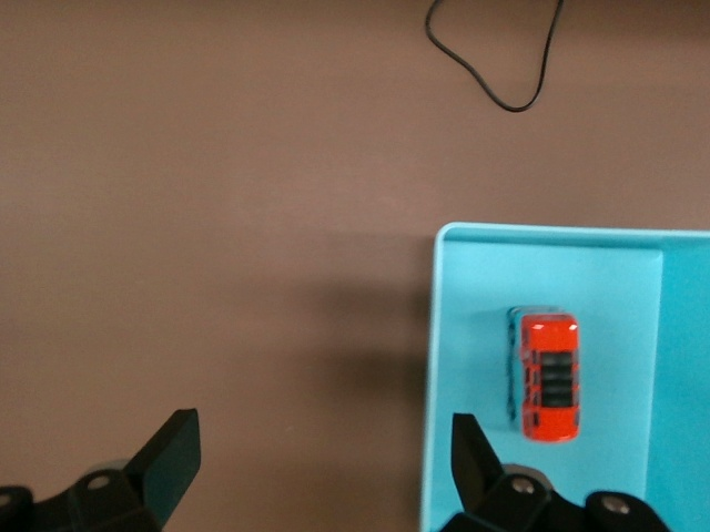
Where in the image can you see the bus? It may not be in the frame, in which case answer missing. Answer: x=549, y=378
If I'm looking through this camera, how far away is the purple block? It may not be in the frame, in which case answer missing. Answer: missing
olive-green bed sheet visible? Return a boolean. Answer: False
